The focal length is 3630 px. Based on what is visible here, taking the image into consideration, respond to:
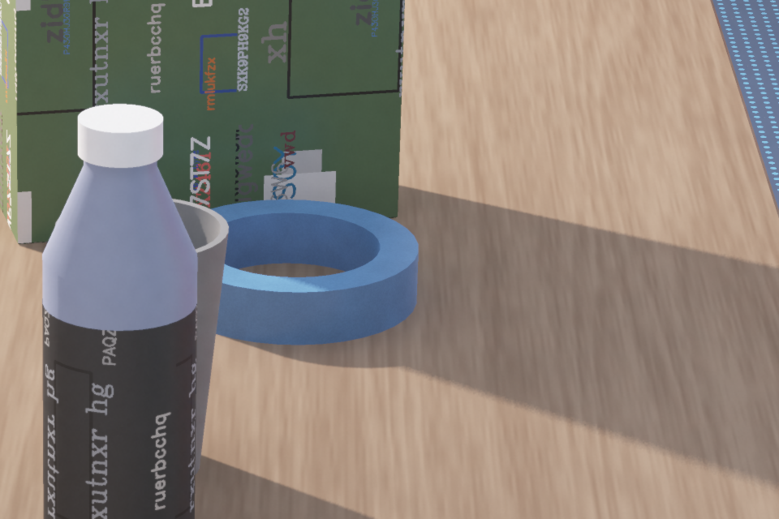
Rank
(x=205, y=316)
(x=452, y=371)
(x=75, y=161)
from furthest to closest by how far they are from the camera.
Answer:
(x=75, y=161) → (x=452, y=371) → (x=205, y=316)

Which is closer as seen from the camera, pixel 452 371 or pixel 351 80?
pixel 452 371

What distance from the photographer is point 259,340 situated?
1.530 meters

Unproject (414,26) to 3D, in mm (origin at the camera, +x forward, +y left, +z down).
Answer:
(1936, -13, -124)

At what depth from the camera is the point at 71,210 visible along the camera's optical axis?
1.279 m

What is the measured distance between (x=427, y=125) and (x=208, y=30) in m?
0.208

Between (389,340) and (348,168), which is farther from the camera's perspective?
(348,168)

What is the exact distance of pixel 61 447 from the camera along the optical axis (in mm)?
1301

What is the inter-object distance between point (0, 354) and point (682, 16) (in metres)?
0.583

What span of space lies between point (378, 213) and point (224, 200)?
7.4 centimetres

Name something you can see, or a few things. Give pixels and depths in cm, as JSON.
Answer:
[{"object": "bottle", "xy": [119, 332], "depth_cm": 127.6}]

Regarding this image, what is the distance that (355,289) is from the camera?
1.528m

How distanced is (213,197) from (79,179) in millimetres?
364

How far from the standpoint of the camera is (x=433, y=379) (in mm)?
1500

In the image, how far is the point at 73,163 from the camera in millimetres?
1618

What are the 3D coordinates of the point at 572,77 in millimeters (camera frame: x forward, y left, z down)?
(1866, -94, -94)

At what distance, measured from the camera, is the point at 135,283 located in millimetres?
1270

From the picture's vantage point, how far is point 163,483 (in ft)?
4.278
